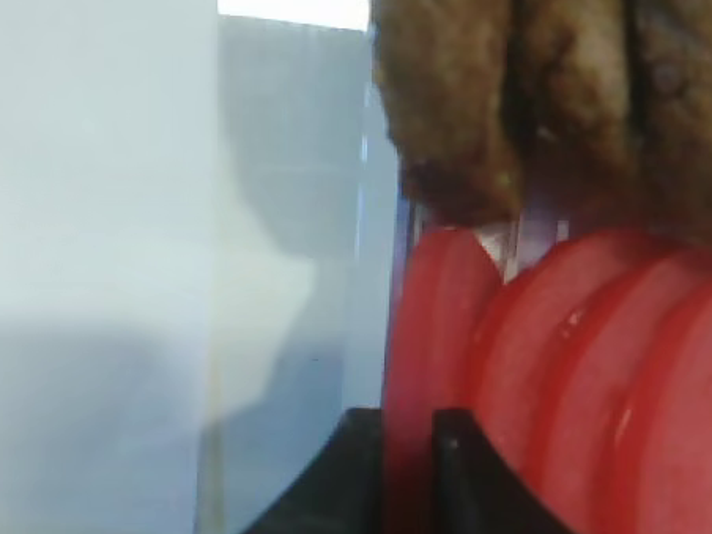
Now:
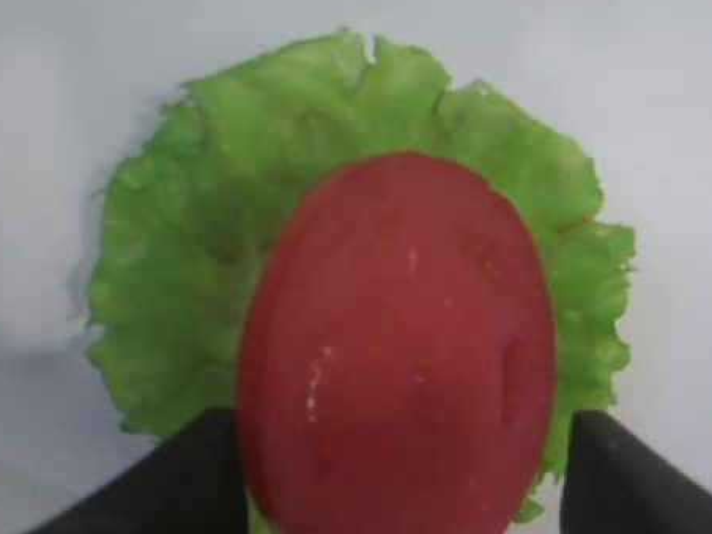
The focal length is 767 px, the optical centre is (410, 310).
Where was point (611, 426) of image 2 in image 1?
on the gripper
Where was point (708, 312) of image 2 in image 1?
out of view
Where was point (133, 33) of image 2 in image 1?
out of view
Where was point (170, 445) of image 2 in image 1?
on the gripper
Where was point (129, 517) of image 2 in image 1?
on the gripper
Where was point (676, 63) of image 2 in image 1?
out of view
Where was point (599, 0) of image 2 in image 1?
out of view
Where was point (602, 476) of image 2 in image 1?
on the gripper
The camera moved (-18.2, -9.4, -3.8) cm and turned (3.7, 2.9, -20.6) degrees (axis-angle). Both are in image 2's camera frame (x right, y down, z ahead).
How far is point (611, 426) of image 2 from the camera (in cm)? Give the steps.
Same point in image 1: it moves with the camera, so can't triangulate
Depth ≈ 11.2 cm
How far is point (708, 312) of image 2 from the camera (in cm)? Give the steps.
Same point in image 1: out of view, so can't triangulate
Depth ≈ 19.6 cm
